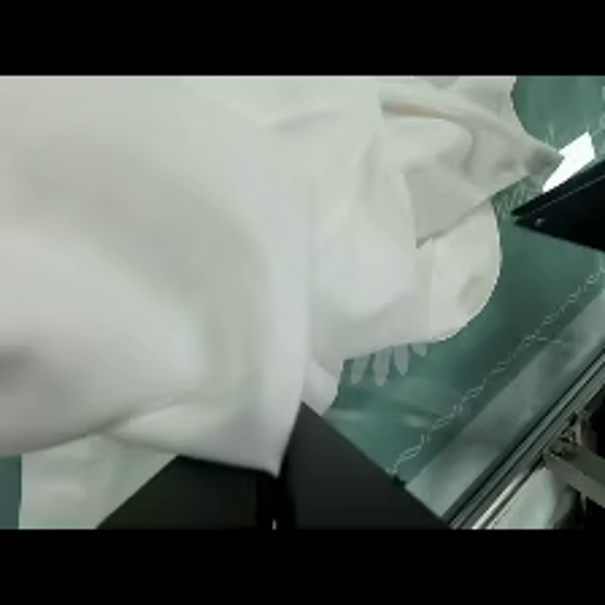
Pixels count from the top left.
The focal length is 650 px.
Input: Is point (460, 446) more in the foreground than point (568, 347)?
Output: yes
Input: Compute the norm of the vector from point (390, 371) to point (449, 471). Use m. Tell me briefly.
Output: Approximately 0.102 m.
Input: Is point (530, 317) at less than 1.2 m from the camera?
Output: yes
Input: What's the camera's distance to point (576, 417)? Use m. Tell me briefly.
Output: Somewhere near 0.524 m.
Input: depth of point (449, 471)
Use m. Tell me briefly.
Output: 0.429 m, roughly.
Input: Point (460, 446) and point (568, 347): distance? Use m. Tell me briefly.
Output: Estimated: 0.151 m.
